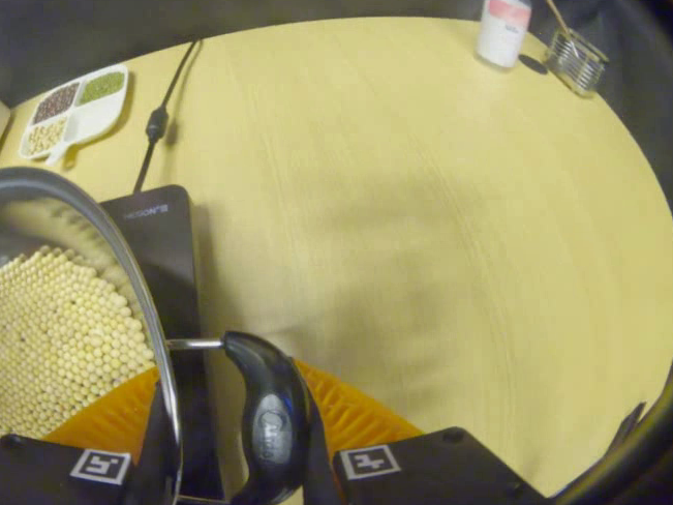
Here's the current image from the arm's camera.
Q: Is distance camera to the spot at pixel 381,187 smaller than 22 inches? Write 1 for yes and 0 for no.
A: 1
Q: closer one? the spot at pixel 146,408 / the spot at pixel 349,301
A: The spot at pixel 146,408, I think.
Q: How much distance lies between the spot at pixel 197,182 and the spot at pixel 413,394, point to point?
A: About 10.2 inches.
Q: Estimate depth: the spot at pixel 413,394.
A: Somewhere near 8.4 inches.
Q: Which has the larger depth value, the spot at pixel 197,182 or the spot at pixel 344,406?
A: The spot at pixel 197,182, I'd say.
Q: Tell me the distance between the spot at pixel 344,406 and the spot at pixel 349,301.
A: Somewhere around 5.0 inches.
